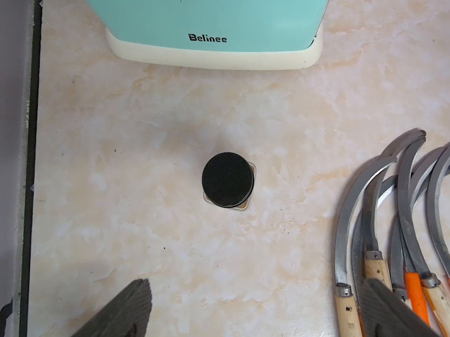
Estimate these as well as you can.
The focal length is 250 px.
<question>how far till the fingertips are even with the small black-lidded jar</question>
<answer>10.6 cm more.</answer>
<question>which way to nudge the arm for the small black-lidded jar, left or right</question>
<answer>Left, judging by the image.</answer>
